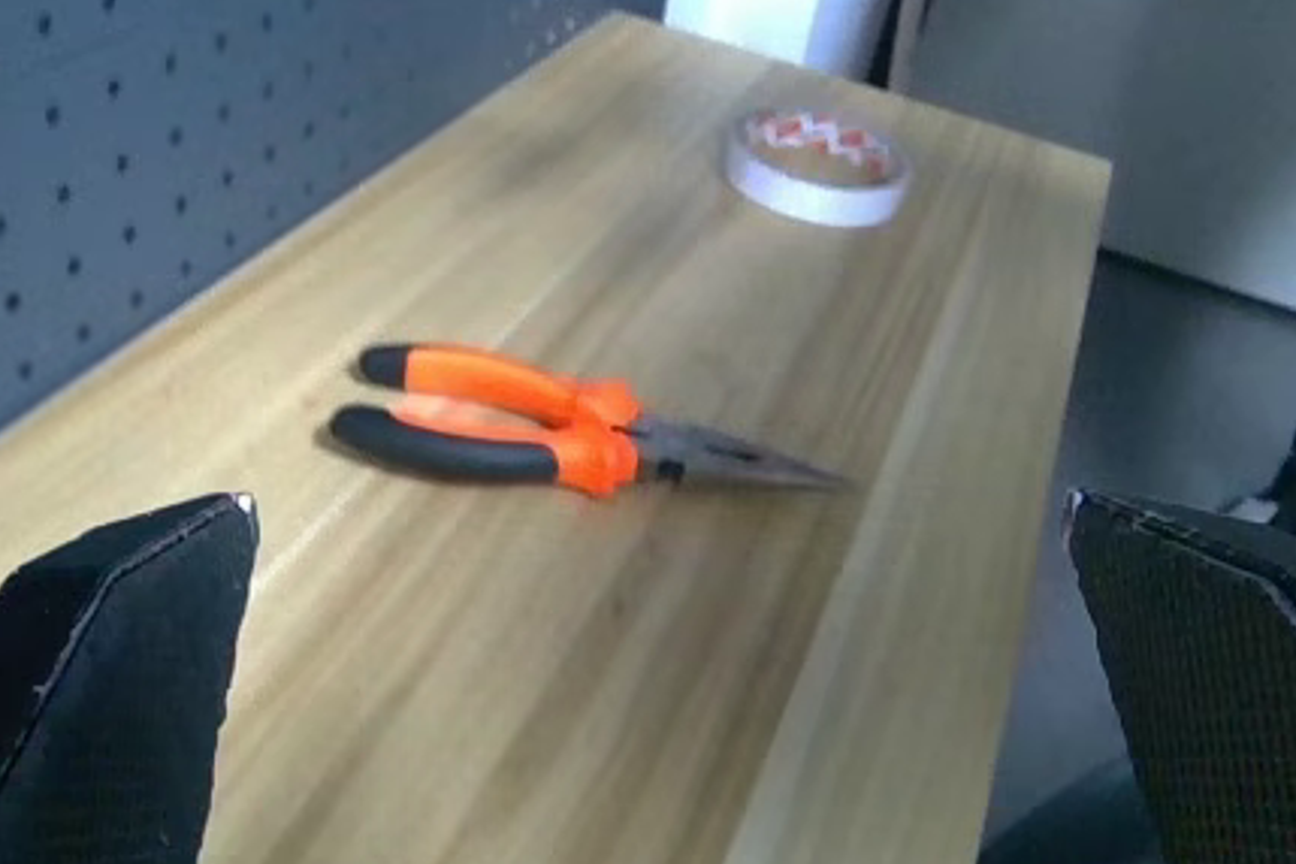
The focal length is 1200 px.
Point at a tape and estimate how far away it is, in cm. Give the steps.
Position in the image: (805, 164)
Edges: (728, 146), (903, 193)
Apparent size = √((903 - 728)² + (193 - 146)²) = 181 px
Real size ≈ 7.9 cm
Depth = focal length · real size / apparent size = 1200 · 7.9 / 181 = 52.4 cm
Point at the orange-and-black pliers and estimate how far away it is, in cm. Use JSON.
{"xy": [590, 436], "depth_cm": 35.4}
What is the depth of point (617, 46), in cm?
63.1
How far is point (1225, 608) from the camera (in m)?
0.081
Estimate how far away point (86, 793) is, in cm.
7.0
